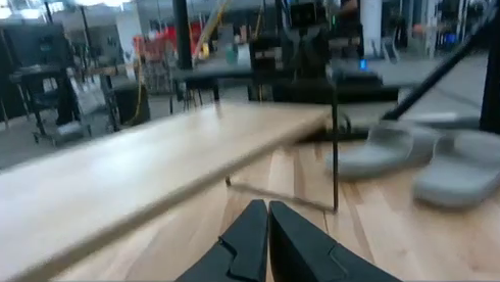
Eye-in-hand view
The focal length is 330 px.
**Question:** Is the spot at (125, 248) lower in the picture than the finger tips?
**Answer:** yes

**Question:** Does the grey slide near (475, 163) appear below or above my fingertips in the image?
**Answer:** above

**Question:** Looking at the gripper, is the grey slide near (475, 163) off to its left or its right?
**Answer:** right

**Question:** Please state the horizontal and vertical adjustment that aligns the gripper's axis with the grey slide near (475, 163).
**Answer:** right by 30.3 centimeters; down by 10.1 centimeters

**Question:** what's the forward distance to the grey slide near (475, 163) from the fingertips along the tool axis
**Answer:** 30.7 centimeters

